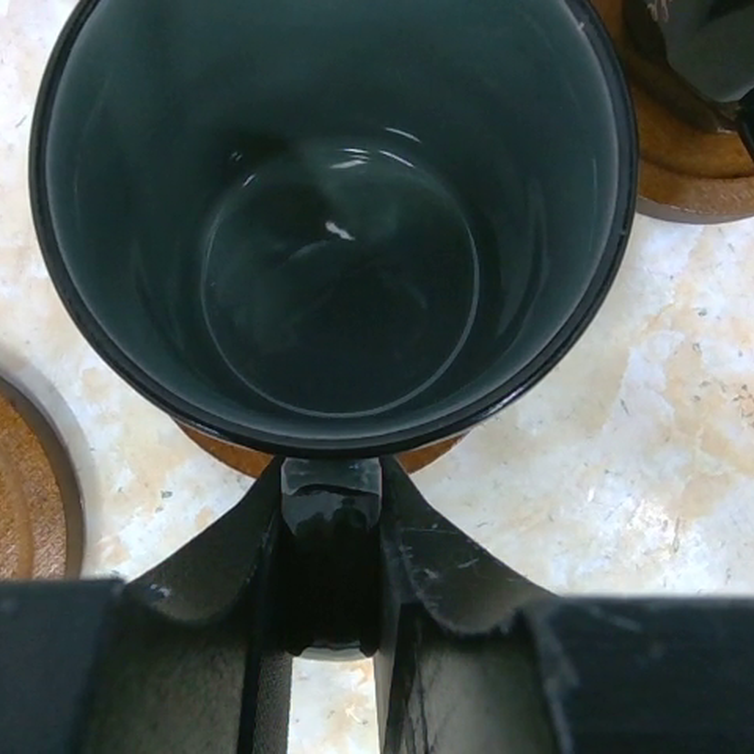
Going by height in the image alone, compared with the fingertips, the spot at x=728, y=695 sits lower.
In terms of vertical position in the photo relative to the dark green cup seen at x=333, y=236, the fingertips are further down.
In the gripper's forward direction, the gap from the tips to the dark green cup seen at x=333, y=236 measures 60 millimeters.
